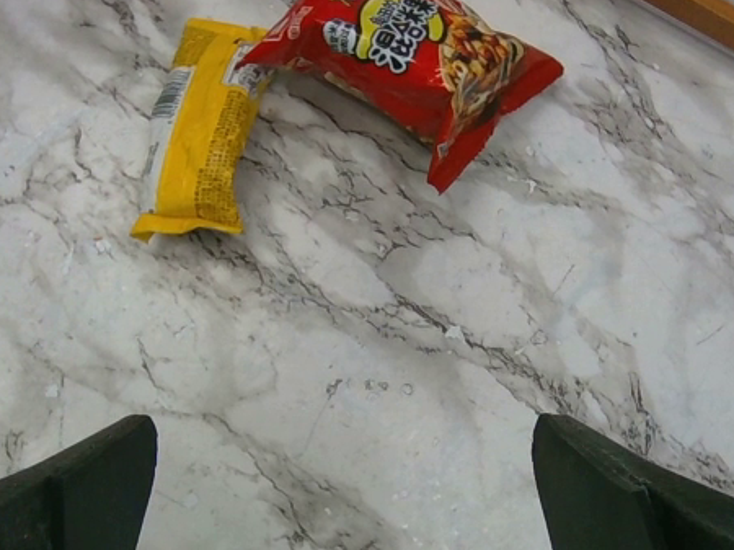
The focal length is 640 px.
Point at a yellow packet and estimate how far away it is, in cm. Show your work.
Location: (199, 124)
Edge pixels: (151, 124), (245, 142)
Span in the image = √((245 − 151)² + (142 − 124)²) = 96 px
Physical span ≈ 4.6 cm
Depth = focal length × physical span ÷ span in the image = 640 × 4.6 ÷ 96 = 30.7 cm
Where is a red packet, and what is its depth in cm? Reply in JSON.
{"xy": [403, 43], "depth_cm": 27.1}
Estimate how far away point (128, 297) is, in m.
0.309
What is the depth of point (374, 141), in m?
0.335
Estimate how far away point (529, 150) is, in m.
0.343
